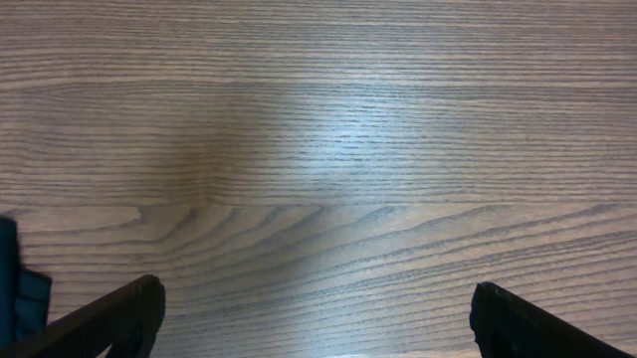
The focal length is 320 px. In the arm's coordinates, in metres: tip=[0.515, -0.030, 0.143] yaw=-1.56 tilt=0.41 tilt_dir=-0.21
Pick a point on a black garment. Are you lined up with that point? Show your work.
Black garment: at (25, 286)
Where the gripper would land: (299, 213)
Gap right in the image ≈ -0.189 m
Gap up in the image ≈ -0.050 m
Image right, in the arm's axes = (cos(yaw), sin(yaw)) = (cos(-1.56), sin(-1.56)) = (0.011, -1.000)
Image up, in the arm's axes = (-sin(yaw), cos(yaw)) = (1.000, 0.011)
Move = gap right × image right + gap up × image up = -0.189 × (0.011, -1.000) + (-0.050) × (1.000, 0.011) = (-0.052, 0.188) m
Goal = tip + move = (0.515, -0.030) + (-0.052, 0.188) = (0.463, 0.158) m
Length of the move = √((-0.052)² + 0.188²) = 0.195 m
Lined up (within 0.02 m)? 0.195 ≥ 0.02, so no
